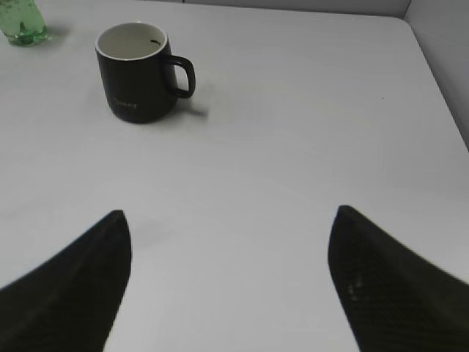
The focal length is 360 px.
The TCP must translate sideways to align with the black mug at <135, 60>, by 96 millimeters left.
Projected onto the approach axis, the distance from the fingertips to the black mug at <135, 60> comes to 295 millimeters.
